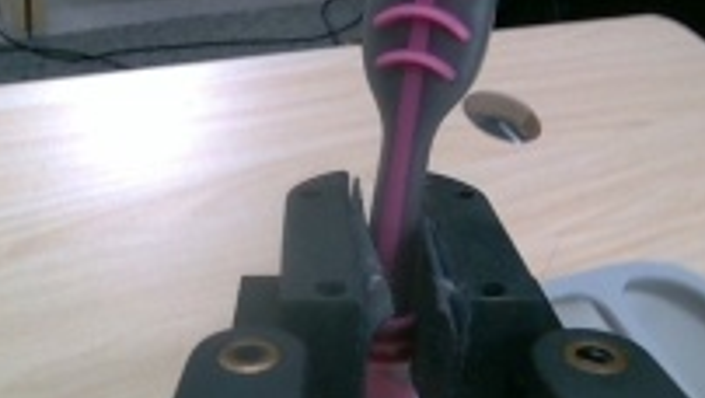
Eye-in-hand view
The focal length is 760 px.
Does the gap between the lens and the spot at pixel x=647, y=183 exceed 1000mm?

no

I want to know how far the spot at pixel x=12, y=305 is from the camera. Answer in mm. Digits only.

285

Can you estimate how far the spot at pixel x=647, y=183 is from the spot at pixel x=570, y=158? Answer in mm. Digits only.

47

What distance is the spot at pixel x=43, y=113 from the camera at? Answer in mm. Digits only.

369

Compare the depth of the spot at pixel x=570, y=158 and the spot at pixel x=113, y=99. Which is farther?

spot at pixel x=570, y=158

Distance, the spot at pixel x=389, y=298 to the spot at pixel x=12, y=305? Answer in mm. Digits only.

236

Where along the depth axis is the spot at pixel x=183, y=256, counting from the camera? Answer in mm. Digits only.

324

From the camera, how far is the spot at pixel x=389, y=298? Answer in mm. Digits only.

94

